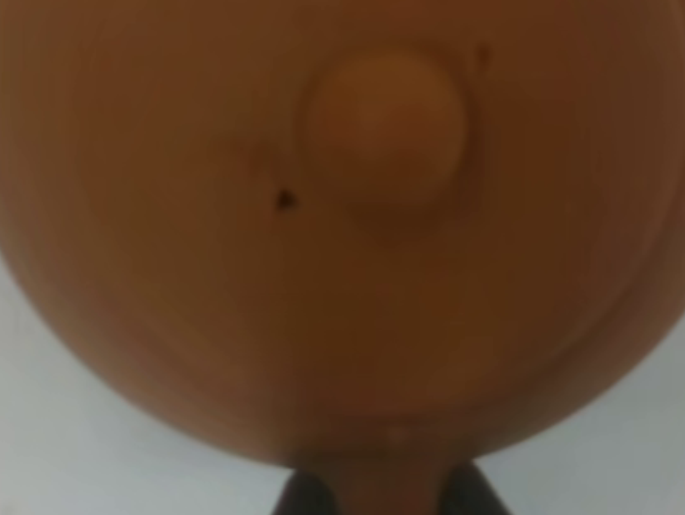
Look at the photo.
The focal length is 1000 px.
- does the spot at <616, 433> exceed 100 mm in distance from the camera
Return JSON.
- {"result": true}
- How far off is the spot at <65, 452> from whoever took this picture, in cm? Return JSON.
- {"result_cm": 18.6}
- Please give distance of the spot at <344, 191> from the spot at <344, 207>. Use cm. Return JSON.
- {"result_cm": 0.3}
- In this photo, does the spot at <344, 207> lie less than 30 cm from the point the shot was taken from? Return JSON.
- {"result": true}
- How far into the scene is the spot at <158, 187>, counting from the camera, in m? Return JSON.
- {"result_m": 0.158}
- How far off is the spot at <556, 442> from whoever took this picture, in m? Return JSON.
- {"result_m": 0.194}
